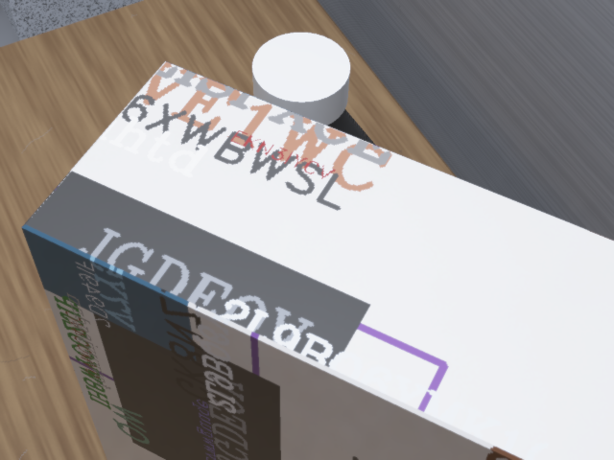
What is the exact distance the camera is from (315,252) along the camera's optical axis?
233mm

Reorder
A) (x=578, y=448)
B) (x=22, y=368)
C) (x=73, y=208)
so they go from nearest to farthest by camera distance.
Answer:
1. (x=578, y=448)
2. (x=73, y=208)
3. (x=22, y=368)

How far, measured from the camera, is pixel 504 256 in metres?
0.23

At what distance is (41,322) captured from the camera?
47.1 cm

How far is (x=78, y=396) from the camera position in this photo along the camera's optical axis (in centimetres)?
44.9

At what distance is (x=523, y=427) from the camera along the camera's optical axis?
0.681ft

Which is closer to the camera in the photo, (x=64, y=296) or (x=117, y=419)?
(x=64, y=296)

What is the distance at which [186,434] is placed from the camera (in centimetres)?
28.9

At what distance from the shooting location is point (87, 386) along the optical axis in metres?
0.30

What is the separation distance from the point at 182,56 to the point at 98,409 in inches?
12.19

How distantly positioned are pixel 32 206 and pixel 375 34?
9.63 inches

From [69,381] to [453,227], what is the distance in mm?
268

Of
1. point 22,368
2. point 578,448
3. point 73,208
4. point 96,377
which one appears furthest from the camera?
point 22,368

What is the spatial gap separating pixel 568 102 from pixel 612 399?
0.906 feet

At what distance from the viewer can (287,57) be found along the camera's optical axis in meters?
0.31

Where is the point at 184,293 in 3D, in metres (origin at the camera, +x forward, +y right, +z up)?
(0.226, -0.028, -0.015)

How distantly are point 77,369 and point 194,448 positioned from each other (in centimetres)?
4.2

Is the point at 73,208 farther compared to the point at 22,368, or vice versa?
the point at 22,368

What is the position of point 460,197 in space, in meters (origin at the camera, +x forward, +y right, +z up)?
(0.243, 0.038, 0.008)

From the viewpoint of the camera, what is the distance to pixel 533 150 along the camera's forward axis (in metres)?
0.51

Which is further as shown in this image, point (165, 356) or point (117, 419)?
point (117, 419)

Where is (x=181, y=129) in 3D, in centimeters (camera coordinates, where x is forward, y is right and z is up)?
(25.5, -3.2, 2.6)
